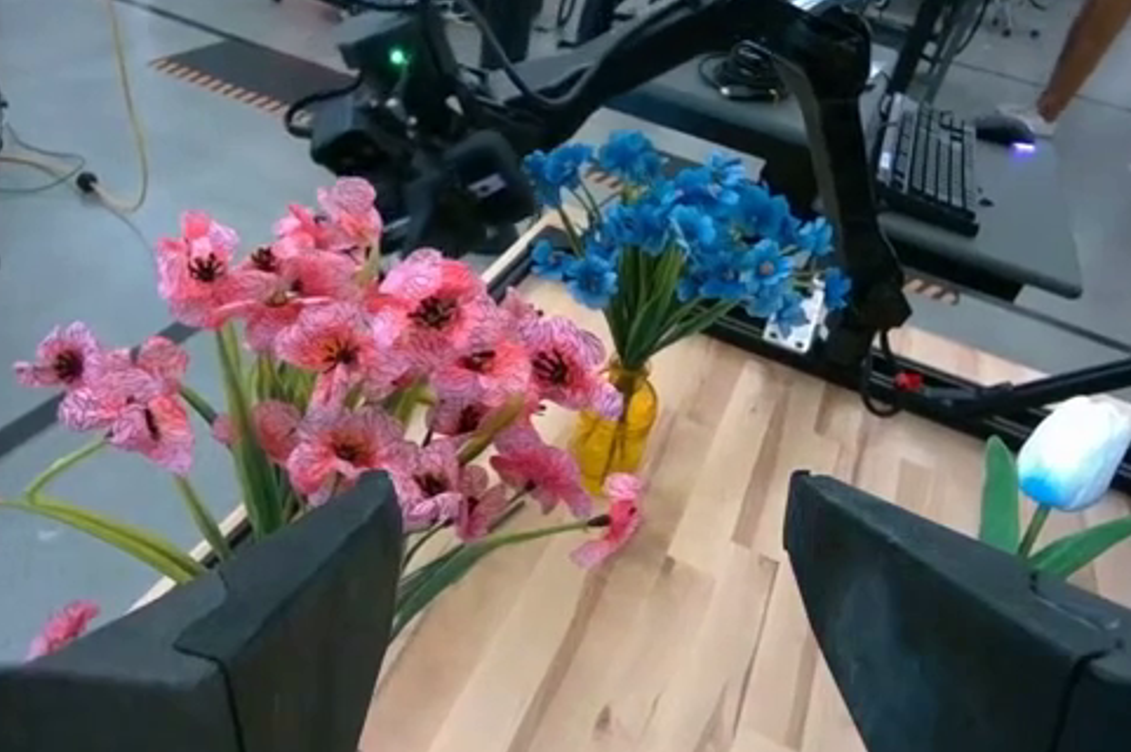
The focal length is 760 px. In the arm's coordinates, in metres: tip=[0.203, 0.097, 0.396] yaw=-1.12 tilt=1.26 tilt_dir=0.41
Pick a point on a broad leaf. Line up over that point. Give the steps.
Broad leaf: pixel (1080, 548)
Where the gripper would land: below the picture
Gap right in the picture ≈ 0.244 m
Gap up in the picture ≈ 0.133 m
Picture right, in the arm's axes = (cos(yaw), sin(yaw)) = (cos(-1.12), sin(-1.12)) = (0.436, -0.900)
Picture up, in the arm's axes = (-sin(yaw), cos(yaw)) = (0.900, 0.436)
Move = gap right × picture right + gap up × picture up = 0.244 × (0.436, -0.900) + 0.133 × (0.900, 0.436) = (0.226, -0.162) m
Target = tip + move = (0.203, 0.097) + (0.226, -0.162) = (0.429, -0.065) m
Distance to move = √(0.226² + (-0.162)²) = 0.278 m
Lined up to begin with (within 0.02 m)? 0.278 ≥ 0.02, so no
